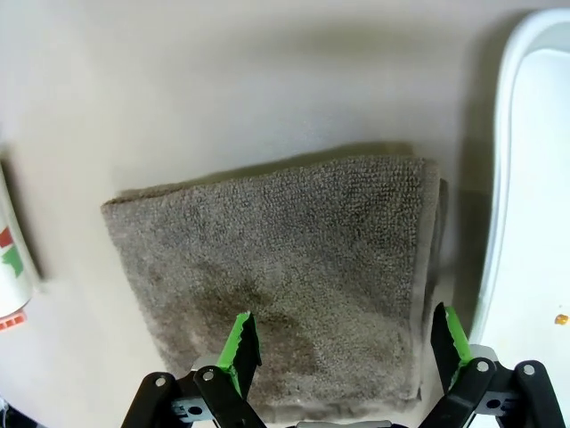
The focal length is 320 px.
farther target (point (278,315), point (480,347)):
point (278,315)
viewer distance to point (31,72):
14.2 cm
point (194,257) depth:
14.9 cm
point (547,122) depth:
10.6 cm
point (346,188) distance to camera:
11.8 cm
